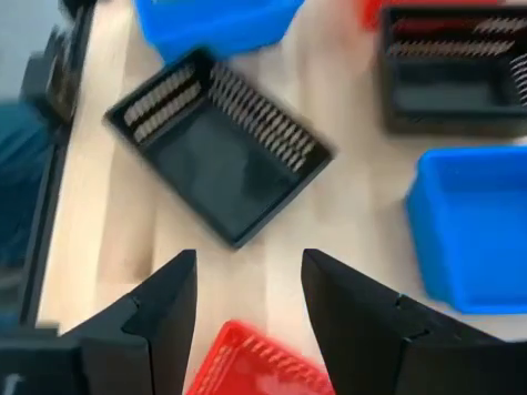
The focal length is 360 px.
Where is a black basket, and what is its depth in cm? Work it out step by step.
Pixel: (236, 155)
Edges: (170, 184), (261, 94)
Size in the image = sqrt((261 - 170)^2 + (184 - 94)^2) = 128 px
Real size ≈ 10.9 cm
Depth = focal length * real size / size in the image = 360 * 10.9 / 128 = 30.7 cm
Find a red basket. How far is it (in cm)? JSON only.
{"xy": [253, 370], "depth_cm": 26.5}
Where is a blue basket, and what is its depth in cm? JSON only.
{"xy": [485, 201], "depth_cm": 30.1}
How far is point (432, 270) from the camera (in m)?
0.261
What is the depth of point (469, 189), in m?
0.300
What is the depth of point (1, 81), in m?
1.377
